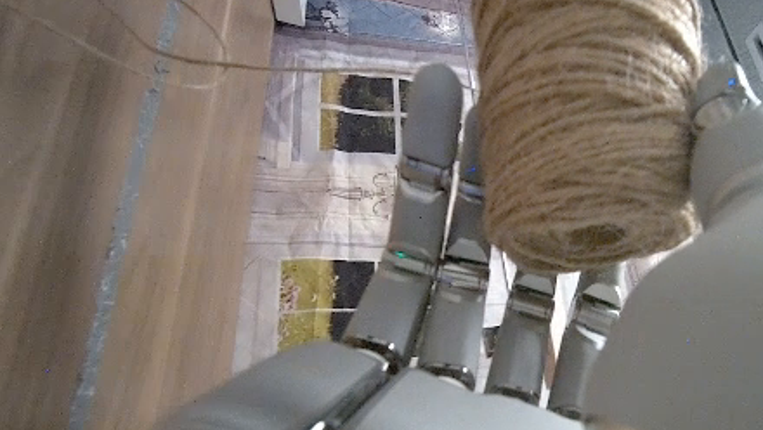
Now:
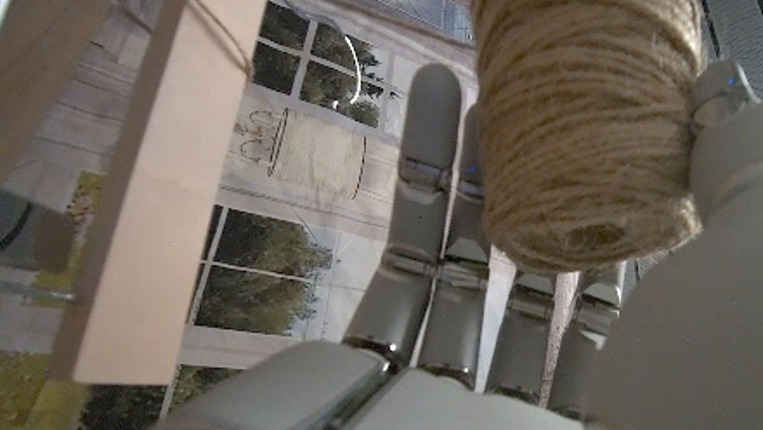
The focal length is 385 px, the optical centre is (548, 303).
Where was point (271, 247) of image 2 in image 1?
hidden
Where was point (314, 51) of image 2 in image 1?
[402, 107]
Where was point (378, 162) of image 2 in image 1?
hidden
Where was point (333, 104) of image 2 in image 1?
hidden
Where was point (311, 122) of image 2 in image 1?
hidden
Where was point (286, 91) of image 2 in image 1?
[391, 150]
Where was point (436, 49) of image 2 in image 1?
hidden
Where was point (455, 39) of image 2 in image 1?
hidden
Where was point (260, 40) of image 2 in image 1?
[362, 112]
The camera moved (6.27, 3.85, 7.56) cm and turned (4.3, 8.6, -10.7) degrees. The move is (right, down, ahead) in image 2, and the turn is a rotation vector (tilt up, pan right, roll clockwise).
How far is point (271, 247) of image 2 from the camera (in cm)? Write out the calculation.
In image 1: hidden, so can't triangulate
Estimated depth ≈ 50.3 cm
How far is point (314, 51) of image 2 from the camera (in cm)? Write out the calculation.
In image 1: (402, 107)
Lens distortion: small, but non-square pixels can throw off triangulation
Estimated depth ≈ 62.2 cm
